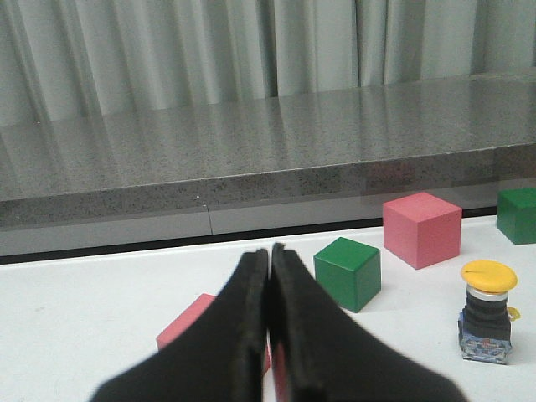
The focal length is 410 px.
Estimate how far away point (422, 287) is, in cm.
42.8
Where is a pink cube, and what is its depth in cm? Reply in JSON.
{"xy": [421, 229], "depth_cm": 43.9}
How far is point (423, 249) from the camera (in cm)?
44.9
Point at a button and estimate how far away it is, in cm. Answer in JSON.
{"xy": [487, 312], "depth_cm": 32.0}
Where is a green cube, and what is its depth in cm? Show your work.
Location: (347, 271)
Edges: (327, 245), (376, 294)
Span in pixels = √((376 − 327)² + (294 − 245)²) = 69 px
True span ≈ 6.9 cm
Distance = focal length × true span ÷ span in pixels = 410 × 6.9 ÷ 69 = 41.0 cm
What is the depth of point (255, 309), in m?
0.083
